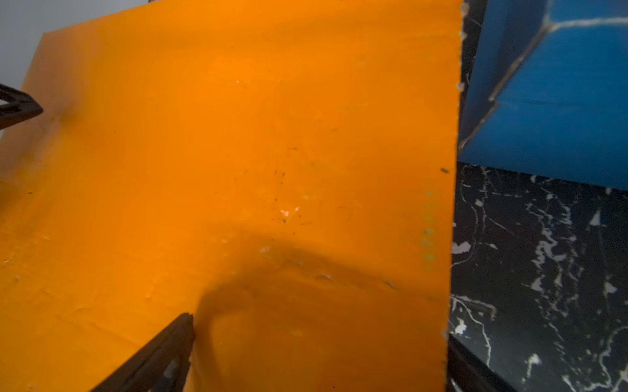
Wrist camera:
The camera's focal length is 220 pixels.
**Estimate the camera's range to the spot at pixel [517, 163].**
around 15.5 cm

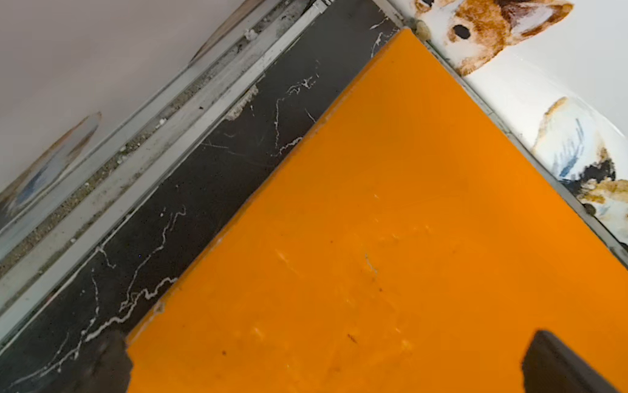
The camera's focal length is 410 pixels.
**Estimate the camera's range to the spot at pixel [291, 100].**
around 31.9 cm

